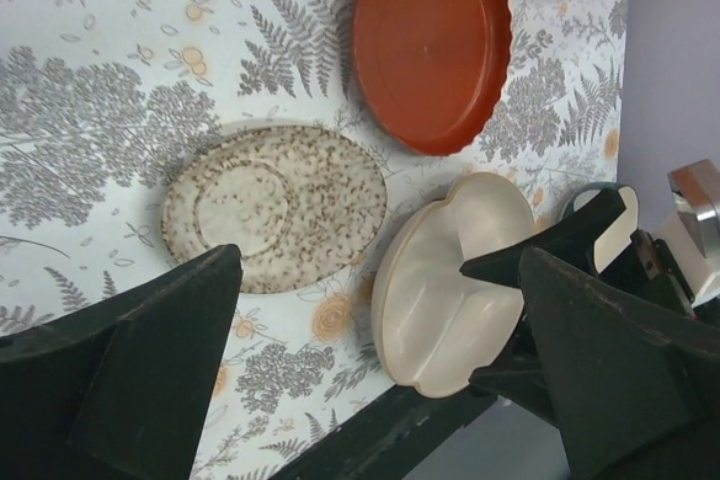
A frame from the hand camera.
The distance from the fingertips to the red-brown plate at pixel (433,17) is 11 inches.
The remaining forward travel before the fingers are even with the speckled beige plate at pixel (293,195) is 5 inches.
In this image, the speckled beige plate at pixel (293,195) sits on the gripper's left.
